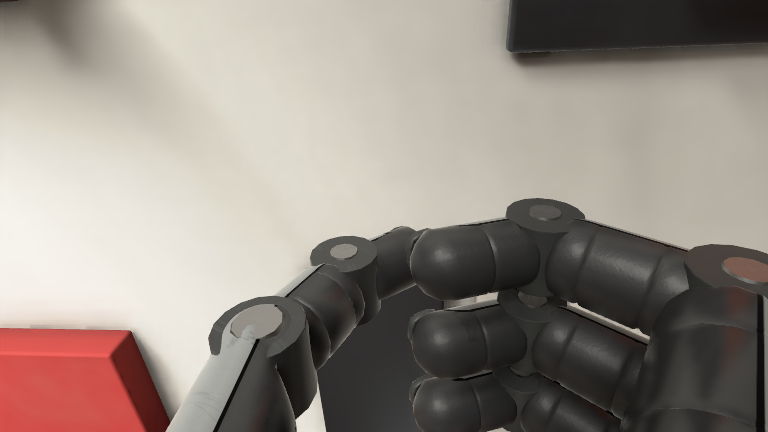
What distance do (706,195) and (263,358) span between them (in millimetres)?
209

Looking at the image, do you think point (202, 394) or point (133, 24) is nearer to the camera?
point (202, 394)

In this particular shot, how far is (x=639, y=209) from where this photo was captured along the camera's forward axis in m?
0.197

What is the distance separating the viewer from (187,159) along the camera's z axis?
20.2 cm

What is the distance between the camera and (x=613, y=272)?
0.243ft

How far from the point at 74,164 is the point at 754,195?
1.076ft

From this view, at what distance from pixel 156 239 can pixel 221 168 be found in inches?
2.43

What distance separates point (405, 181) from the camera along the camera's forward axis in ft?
0.653

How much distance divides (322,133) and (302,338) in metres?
0.121

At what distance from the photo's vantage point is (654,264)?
0.234 ft

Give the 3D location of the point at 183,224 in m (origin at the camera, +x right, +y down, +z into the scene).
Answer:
(-0.107, 0.005, 0.220)

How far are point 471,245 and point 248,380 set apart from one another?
0.049 meters

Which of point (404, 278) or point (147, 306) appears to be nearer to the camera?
point (404, 278)

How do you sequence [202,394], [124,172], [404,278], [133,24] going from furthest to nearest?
[124,172] > [133,24] > [404,278] > [202,394]

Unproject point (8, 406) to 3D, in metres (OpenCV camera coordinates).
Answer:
(-0.245, 0.124, 0.269)

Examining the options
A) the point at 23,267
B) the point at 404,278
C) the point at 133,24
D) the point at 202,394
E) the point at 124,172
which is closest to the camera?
the point at 202,394

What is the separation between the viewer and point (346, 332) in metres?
0.106

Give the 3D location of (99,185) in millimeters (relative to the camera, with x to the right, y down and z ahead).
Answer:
(-146, -16, 212)

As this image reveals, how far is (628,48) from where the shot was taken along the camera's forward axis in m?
0.160

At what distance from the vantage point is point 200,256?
0.750 feet

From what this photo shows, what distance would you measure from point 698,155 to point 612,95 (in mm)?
50

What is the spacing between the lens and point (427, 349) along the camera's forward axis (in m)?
0.092
